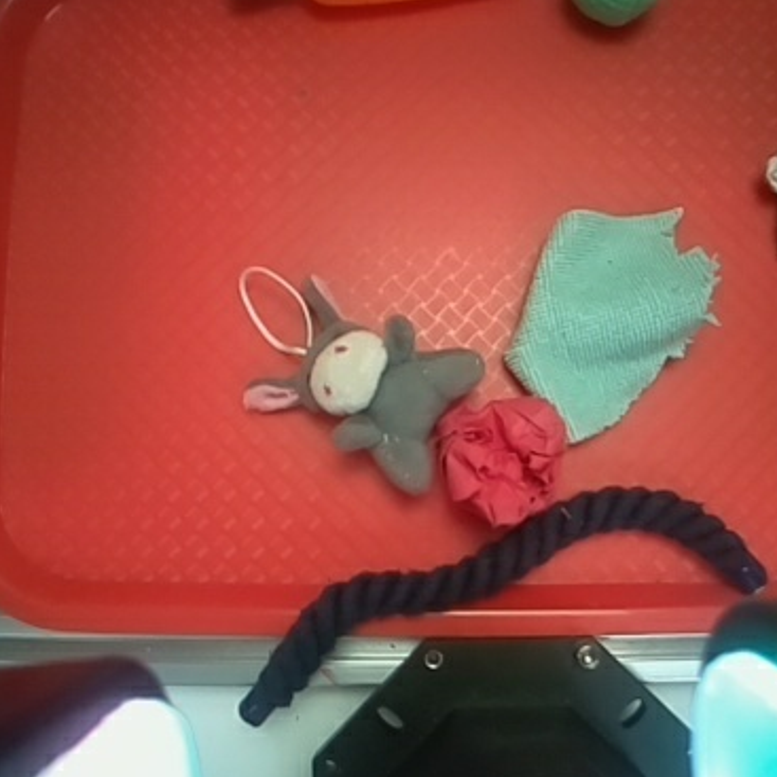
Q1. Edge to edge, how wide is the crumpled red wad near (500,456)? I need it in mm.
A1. 45 millimeters

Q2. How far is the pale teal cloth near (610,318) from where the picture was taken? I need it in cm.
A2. 27 centimeters

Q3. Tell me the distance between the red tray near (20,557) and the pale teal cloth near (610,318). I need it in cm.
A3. 26 centimeters

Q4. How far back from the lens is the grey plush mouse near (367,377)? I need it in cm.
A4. 25 centimeters

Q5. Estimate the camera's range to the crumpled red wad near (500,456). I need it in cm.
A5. 25 centimeters

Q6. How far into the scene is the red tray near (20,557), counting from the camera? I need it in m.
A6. 0.28 meters

